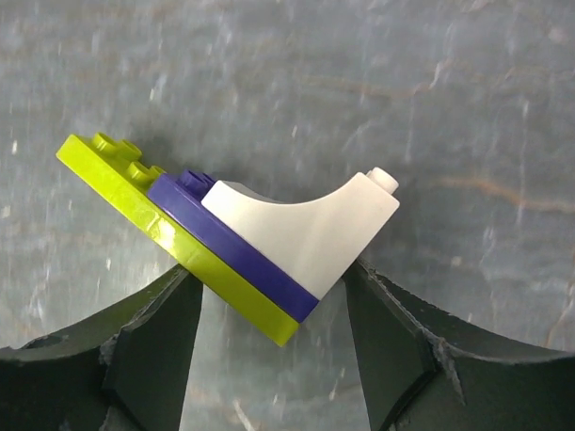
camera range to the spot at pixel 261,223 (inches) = 4.8
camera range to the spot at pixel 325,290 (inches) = 4.8
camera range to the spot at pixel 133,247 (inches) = 6.4
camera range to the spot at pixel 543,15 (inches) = 5.6
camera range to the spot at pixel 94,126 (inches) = 6.3
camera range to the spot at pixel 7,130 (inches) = 6.5
